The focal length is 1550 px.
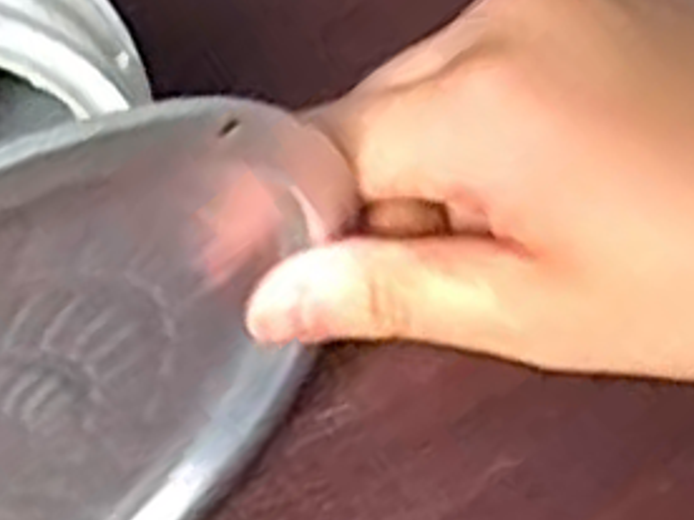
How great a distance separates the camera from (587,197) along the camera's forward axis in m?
0.250

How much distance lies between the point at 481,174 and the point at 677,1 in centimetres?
5.3

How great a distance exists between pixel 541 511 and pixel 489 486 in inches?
0.57

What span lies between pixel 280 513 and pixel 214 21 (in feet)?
0.507

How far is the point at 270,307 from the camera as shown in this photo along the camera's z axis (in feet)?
0.910

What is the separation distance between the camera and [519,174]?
252 millimetres

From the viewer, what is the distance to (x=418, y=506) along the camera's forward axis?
1.250 feet

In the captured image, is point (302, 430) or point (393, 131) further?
point (302, 430)

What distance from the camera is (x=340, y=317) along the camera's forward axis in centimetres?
27.7

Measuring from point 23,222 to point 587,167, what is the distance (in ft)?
0.293

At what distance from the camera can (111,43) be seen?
285 mm

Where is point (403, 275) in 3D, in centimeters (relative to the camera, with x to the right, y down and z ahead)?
(1.0, 0.3, 27.4)

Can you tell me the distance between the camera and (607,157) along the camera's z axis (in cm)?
24.7

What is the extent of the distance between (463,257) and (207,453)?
88mm

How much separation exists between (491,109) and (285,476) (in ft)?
0.529

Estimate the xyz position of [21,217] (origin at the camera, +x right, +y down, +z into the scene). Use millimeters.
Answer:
(-45, -6, 217)

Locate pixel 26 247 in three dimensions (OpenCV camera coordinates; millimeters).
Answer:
(-46, -2, 224)

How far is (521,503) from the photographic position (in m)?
0.381

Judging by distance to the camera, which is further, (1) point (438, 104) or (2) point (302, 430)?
(2) point (302, 430)

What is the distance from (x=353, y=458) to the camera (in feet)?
1.271

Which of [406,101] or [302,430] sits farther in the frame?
[302,430]
